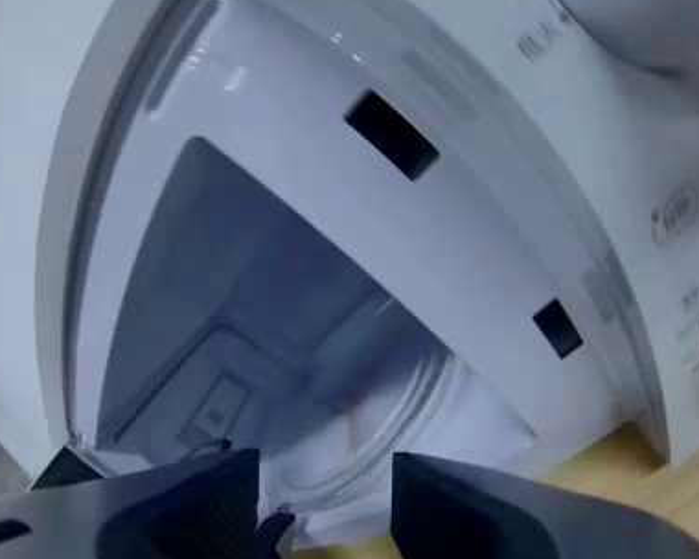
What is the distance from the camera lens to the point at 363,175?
0.070 metres

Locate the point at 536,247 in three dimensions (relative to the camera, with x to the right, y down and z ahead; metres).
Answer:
(0.051, -0.010, 0.070)

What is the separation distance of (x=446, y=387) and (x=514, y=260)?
0.132 meters

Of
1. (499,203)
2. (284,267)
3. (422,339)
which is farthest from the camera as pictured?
(284,267)

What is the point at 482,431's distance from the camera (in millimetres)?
126

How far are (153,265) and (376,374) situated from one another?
0.709 ft

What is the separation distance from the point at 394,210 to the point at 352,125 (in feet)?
0.077

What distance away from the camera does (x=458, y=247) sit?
0.073m

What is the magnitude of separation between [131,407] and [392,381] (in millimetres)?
270

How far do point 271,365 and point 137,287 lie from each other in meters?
0.342

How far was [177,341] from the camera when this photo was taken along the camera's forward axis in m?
0.304

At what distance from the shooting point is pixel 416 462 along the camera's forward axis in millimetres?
71

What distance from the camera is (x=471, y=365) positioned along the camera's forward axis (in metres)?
0.086

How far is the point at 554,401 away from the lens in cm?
8.8

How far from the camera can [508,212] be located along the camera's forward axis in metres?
0.068

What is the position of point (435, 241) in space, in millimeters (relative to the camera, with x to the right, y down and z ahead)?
(23, -10, 74)

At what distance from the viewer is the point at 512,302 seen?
0.252 ft

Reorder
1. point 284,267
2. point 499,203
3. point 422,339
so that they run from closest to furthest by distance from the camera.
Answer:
1. point 499,203
2. point 422,339
3. point 284,267

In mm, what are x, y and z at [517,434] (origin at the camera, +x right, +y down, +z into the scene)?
(81, 70, 108)

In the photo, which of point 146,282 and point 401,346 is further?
point 401,346

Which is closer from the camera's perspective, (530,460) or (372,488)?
(530,460)

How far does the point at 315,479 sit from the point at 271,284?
257mm

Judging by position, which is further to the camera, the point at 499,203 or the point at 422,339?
the point at 422,339
